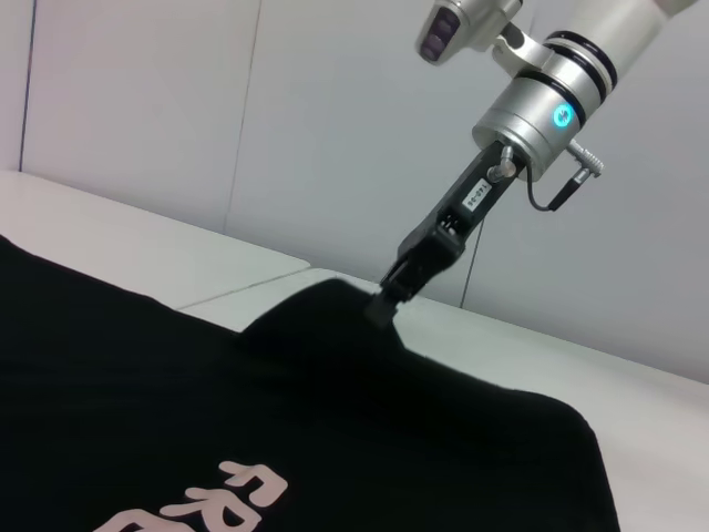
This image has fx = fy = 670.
* **the spot at pixel (357, 88) depth estimate (cm):** 85.6
* **camera depth of the spot at pixel (686, 511) (cm):** 45.8
* **line length the spot at pixel (237, 207) to the spot at pixel (347, 150) (cm):** 18.2
* **sensor-to-spot at pixel (237, 207) distance (cm):** 94.6
